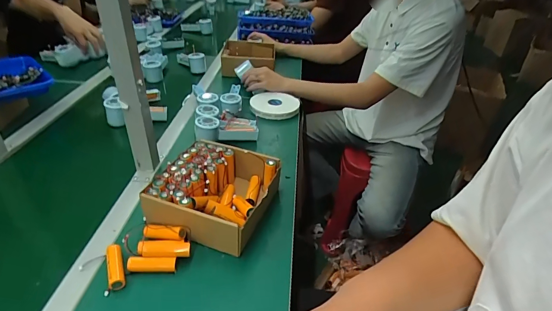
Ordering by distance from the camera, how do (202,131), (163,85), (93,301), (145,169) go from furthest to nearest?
(163,85) > (202,131) > (145,169) > (93,301)

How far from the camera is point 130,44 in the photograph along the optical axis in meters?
0.57

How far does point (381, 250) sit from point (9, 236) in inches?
43.89

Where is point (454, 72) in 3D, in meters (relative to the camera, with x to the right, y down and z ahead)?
(0.601, -0.278, 1.155)

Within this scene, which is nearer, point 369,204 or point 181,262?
point 181,262

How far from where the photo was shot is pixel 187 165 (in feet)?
2.07

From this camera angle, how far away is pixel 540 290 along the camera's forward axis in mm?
271

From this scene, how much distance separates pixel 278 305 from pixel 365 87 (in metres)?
0.74

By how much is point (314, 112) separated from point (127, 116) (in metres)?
0.97

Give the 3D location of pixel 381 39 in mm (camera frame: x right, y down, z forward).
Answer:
(390, -426, 1267)

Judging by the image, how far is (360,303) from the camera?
0.33 metres

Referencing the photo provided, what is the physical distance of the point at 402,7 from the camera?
1165 millimetres

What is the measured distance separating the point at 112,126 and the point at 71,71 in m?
0.50

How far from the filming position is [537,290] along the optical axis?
0.27 m

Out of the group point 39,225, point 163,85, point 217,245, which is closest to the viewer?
point 217,245

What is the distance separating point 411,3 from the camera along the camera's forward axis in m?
1.14

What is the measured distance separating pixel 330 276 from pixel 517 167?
3.365ft

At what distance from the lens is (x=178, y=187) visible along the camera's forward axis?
1.927 ft

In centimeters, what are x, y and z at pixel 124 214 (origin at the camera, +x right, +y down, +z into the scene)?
(-27.5, 10.7, 62.4)

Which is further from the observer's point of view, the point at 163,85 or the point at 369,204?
the point at 163,85

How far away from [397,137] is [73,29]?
1.15 meters

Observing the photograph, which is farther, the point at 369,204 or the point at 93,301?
the point at 369,204

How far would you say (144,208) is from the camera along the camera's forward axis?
564 millimetres
